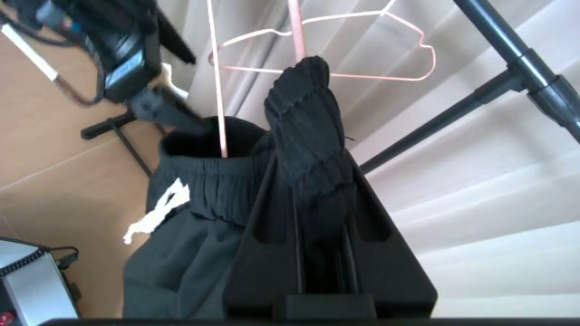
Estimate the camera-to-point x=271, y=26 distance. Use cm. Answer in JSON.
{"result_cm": 82.5}
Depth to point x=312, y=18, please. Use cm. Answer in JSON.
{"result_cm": 71.8}
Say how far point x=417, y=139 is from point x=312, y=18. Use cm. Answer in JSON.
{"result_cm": 45.0}
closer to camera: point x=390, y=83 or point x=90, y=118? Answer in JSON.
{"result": "point x=390, y=83"}
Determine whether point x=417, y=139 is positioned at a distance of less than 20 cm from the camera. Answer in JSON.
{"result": false}
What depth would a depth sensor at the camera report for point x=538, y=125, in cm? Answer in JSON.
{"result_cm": 51.2}
